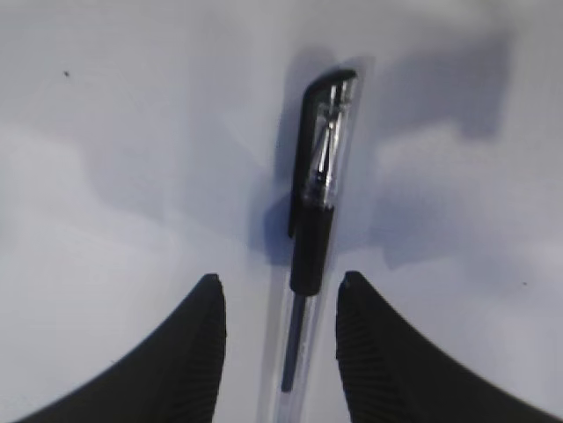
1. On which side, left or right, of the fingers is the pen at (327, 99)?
right
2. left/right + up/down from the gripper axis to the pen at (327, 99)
0.013 m right and 0.050 m up
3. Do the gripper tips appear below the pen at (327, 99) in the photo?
yes
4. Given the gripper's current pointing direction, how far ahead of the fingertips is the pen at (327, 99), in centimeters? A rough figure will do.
1 centimeter
